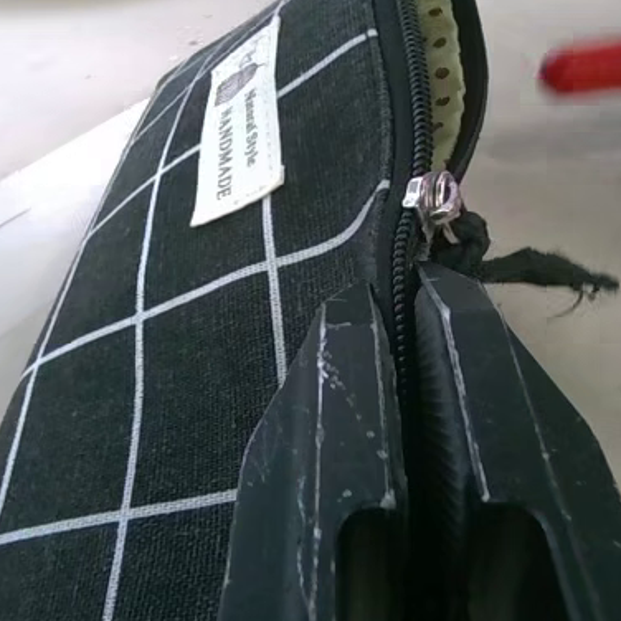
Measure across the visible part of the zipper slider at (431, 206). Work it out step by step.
Physical size ≈ 1.1 cm
Edge pixels: (431, 172), (431, 240)
Apparent size = 240 - 172 = 68 px
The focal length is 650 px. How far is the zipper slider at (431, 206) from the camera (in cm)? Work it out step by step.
Distance = focal length * physical size / apparent size = 650 * 1.1 / 68 = 10.5 cm
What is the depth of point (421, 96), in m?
0.117
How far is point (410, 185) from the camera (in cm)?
10.5
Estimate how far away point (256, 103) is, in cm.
15.5
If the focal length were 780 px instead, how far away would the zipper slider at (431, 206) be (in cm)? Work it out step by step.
Distance = focal length * physical size / apparent size = 780 * 1.1 / 68 = 12.6 cm
